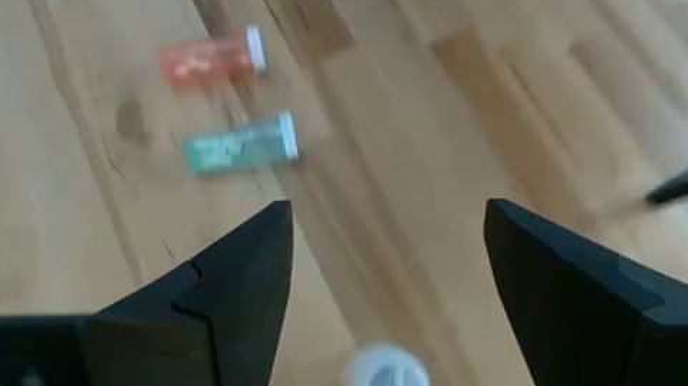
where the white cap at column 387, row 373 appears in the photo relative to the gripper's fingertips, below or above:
below
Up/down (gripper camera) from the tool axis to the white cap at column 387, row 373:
down
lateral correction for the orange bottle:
left
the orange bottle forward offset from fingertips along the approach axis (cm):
20.4
